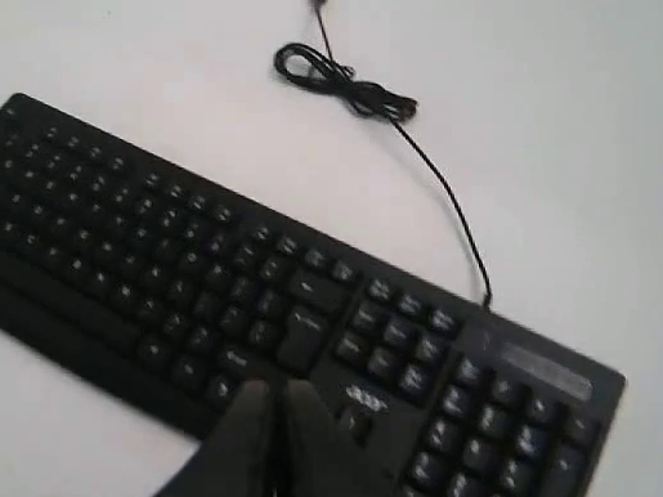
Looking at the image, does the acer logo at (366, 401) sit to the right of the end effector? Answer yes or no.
Yes
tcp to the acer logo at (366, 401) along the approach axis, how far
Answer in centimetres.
19.8
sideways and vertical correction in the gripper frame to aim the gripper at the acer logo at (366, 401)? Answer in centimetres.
right 5.5 / down 10.6
